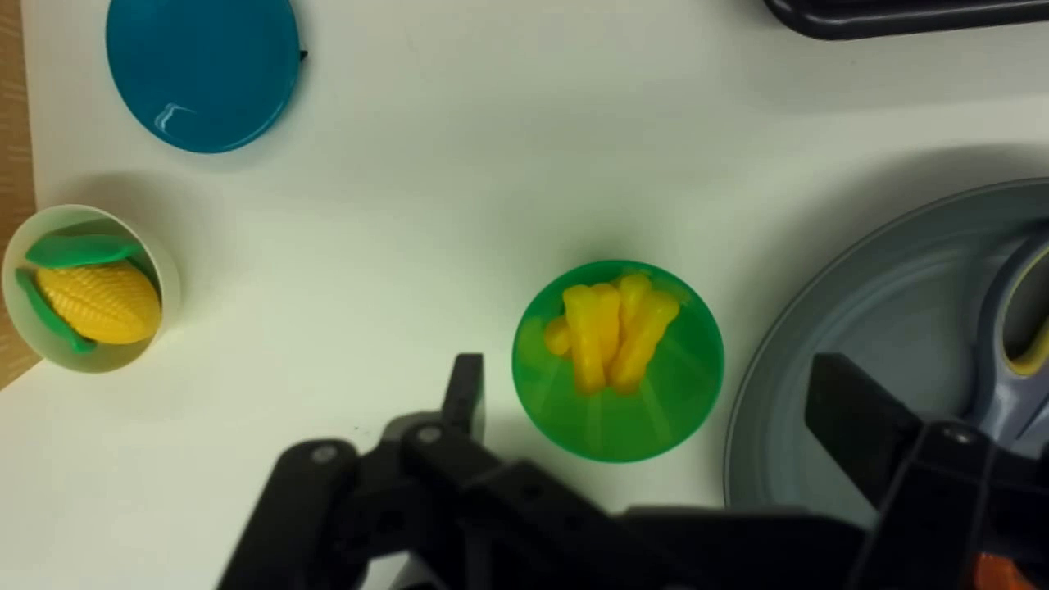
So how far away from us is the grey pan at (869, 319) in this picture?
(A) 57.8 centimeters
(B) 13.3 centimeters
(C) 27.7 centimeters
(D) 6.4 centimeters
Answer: C
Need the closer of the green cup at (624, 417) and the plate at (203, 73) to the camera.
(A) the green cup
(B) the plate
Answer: A
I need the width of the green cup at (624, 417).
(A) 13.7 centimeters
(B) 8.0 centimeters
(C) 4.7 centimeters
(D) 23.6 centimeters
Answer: B
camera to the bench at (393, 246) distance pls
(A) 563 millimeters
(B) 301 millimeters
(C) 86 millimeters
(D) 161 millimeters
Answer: B
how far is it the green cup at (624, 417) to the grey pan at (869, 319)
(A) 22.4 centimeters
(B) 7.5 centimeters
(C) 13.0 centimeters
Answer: C
